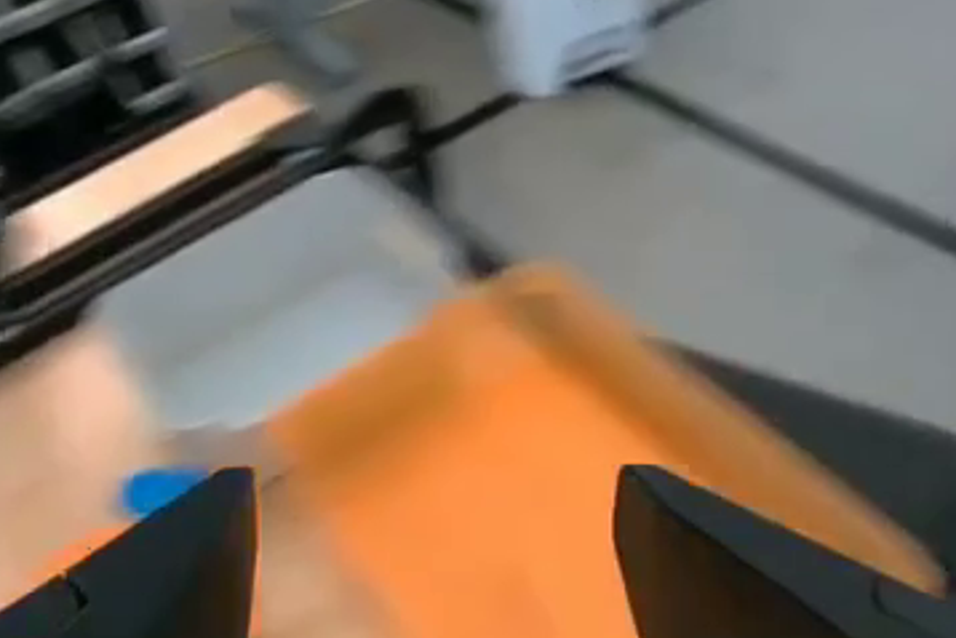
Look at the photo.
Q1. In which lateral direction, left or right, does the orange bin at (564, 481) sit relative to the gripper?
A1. That's right.

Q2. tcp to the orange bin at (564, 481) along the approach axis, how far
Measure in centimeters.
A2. Looks like 32.1 centimeters.

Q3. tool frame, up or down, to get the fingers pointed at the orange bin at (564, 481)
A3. Go down.

